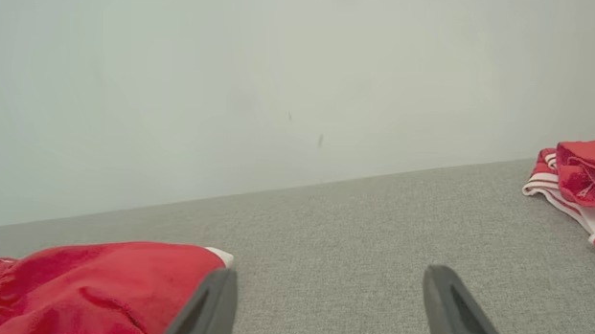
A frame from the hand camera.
Of the spot at pixel <506, 198> and the spot at pixel <225, 281>, the lower depth value goes to the spot at pixel <225, 281>.
The spot at pixel <580, 237> is at a depth of 28 centimeters.
distance from the spot at pixel <175, 190> to the spot at pixel <584, 104> is roughly 55 centimeters
Seen from the camera, the spot at pixel <165, 48> lies at a depth of 64 centimeters.
The range from the camera to the spot at pixel <175, 190> is 71 centimeters.
Measured from the camera, the spot at pixel <467, 319> is 9 centimeters away.
